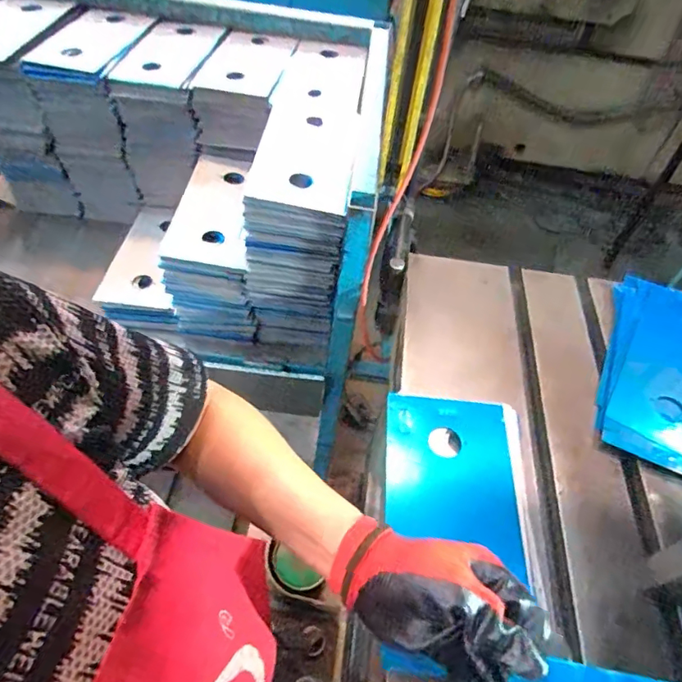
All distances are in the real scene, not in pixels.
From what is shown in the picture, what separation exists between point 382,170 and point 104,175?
0.663 metres

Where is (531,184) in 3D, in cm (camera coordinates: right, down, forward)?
(97.4, -80.3, 248.5)

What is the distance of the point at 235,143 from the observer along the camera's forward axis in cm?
94.8

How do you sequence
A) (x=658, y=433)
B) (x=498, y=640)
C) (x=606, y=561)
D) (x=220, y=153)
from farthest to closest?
(x=220, y=153)
(x=658, y=433)
(x=606, y=561)
(x=498, y=640)

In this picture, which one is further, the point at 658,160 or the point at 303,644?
the point at 658,160

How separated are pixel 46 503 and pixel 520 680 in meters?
0.274

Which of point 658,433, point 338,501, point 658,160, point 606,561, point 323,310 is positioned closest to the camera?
point 338,501

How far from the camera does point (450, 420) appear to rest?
1.944ft

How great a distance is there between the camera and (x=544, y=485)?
577mm

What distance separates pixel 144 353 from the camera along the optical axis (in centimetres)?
33.1

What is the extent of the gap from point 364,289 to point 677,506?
490 mm

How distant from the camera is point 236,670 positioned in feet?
0.851

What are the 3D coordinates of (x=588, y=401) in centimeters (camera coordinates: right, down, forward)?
(32.6, 7.9, 63.9)

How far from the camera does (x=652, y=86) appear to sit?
79.01 inches

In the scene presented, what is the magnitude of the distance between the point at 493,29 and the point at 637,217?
1147 millimetres

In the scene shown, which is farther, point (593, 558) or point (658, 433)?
point (658, 433)

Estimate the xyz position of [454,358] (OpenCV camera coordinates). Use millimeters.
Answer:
(161, 25, 689)

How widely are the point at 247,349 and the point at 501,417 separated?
0.537 meters

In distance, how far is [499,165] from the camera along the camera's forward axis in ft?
8.170

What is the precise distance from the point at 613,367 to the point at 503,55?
193.4 cm

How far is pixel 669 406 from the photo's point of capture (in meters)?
0.637

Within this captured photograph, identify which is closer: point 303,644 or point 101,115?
point 303,644

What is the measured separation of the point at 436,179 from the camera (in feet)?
8.233
